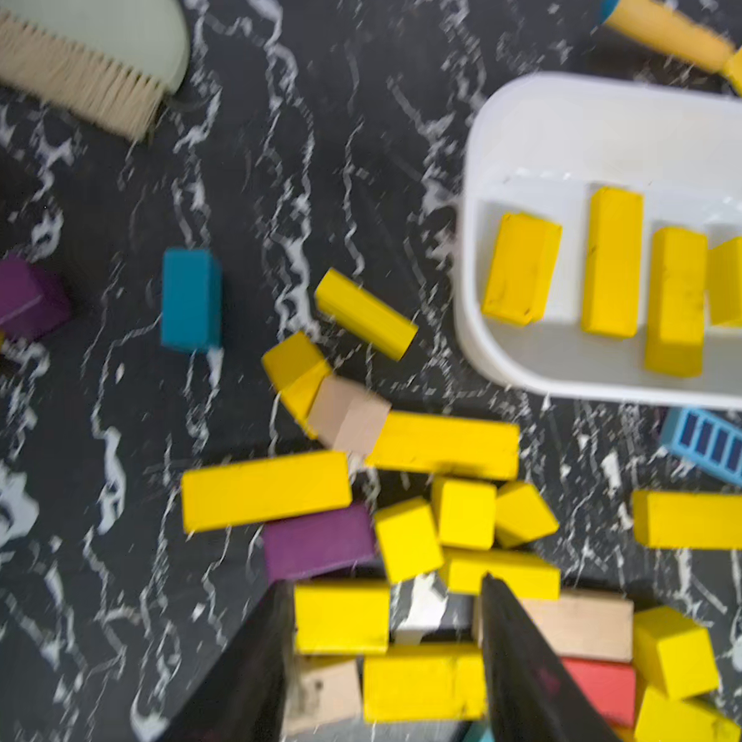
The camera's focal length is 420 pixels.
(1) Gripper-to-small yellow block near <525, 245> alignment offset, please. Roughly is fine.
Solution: 3 inches to the right and 1 inch up.
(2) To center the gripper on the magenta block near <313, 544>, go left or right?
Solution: Left.
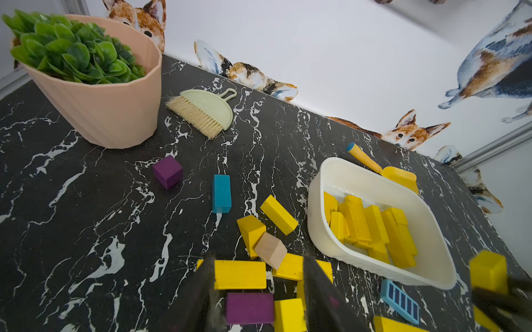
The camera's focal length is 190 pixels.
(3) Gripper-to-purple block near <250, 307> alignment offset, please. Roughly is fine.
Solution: 0 inches to the left and 6 inches down.
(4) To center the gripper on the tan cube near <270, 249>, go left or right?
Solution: Right.
